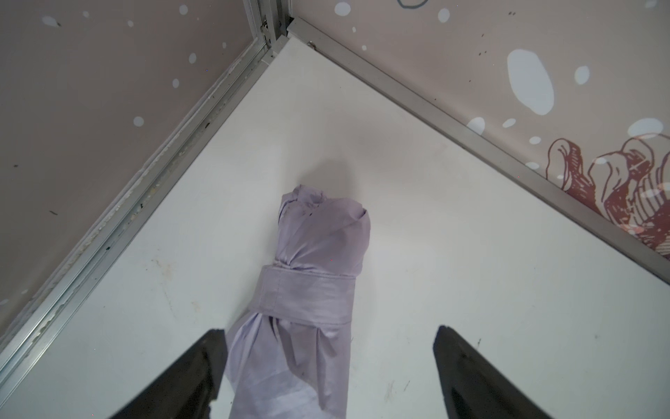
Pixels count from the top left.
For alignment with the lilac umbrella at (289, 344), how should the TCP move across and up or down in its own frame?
1.0 in to the left, 2.0 in down
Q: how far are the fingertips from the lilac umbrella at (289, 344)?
approximately 2.6 in
